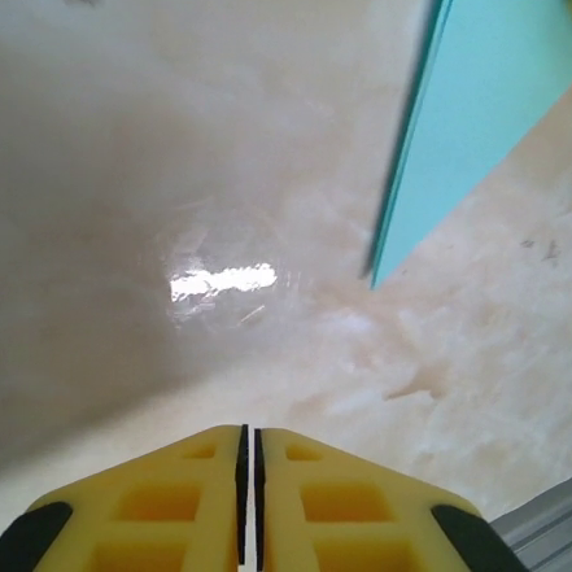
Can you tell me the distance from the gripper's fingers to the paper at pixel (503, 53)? Approximately 0.105 meters.
